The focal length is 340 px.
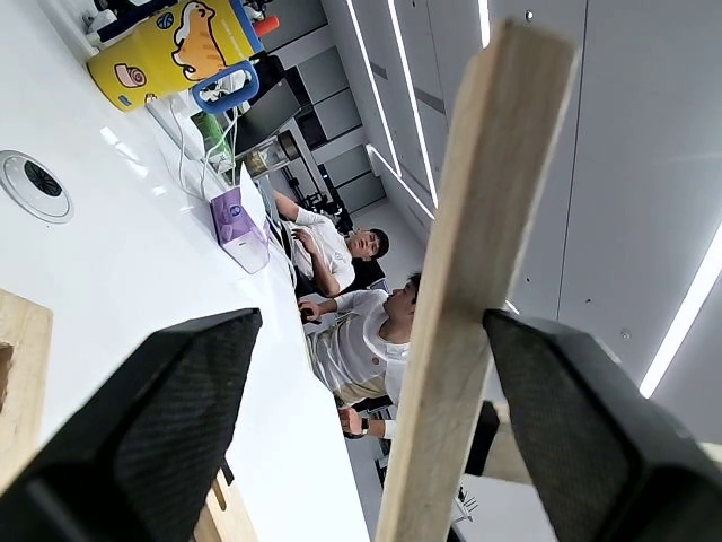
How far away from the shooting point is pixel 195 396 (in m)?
0.067

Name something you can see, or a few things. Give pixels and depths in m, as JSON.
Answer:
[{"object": "plank", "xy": [474, 282], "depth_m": 0.101}]

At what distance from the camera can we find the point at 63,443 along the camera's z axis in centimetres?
4.7

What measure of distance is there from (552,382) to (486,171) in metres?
0.060

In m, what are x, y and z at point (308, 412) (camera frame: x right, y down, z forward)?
(-0.104, 0.203, 0.593)

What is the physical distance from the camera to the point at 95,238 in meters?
0.295

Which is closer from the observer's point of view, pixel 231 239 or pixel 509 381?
pixel 509 381

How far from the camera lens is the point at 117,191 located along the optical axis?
36.3cm

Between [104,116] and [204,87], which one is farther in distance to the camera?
[204,87]

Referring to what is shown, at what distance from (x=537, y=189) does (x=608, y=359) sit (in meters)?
0.054

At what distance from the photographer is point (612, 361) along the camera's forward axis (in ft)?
0.202

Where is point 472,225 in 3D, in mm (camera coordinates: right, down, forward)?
(30, -20, 98)

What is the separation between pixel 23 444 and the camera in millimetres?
144

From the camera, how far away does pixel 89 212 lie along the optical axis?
305 millimetres

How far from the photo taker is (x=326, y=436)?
62.9 centimetres

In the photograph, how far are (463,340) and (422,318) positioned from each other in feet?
0.052

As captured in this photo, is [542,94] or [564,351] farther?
[542,94]
